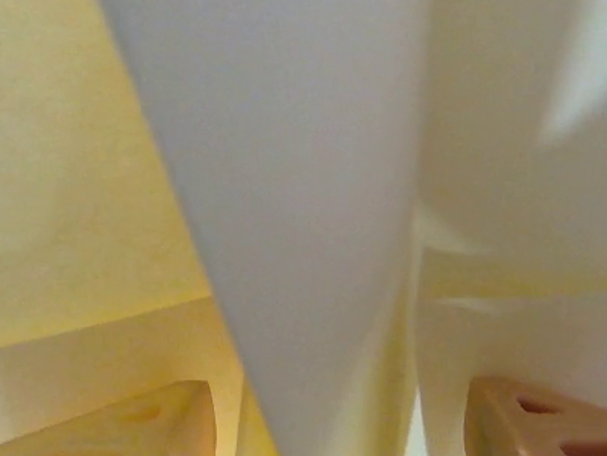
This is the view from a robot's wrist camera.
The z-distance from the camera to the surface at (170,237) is 9.4 centimeters.
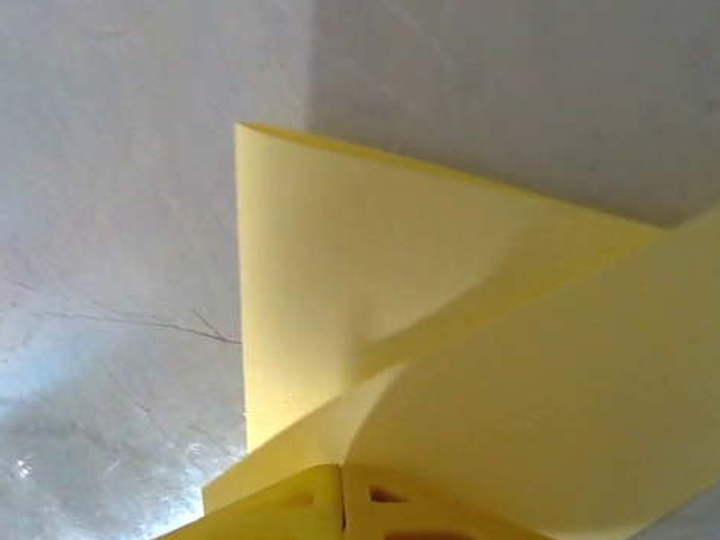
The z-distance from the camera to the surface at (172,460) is 13.8 centimeters.
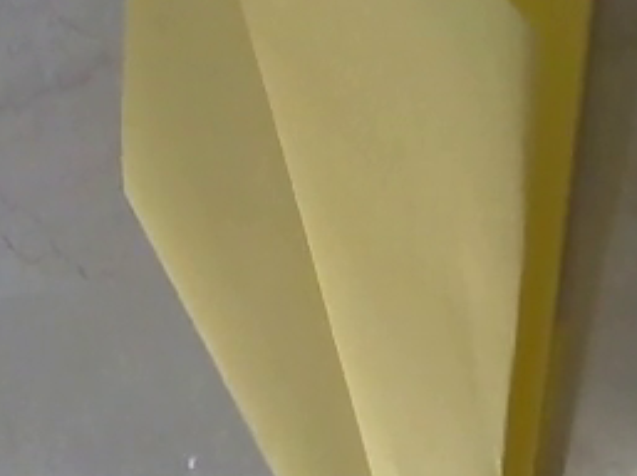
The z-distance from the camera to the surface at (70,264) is 21.3 centimeters.
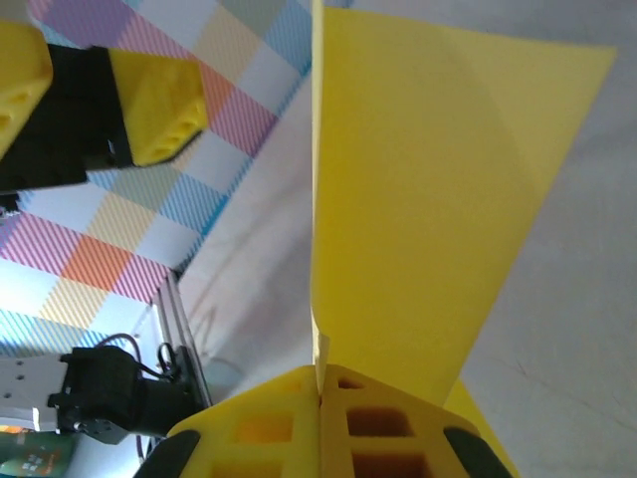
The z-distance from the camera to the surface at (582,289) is 22.8 centimeters.
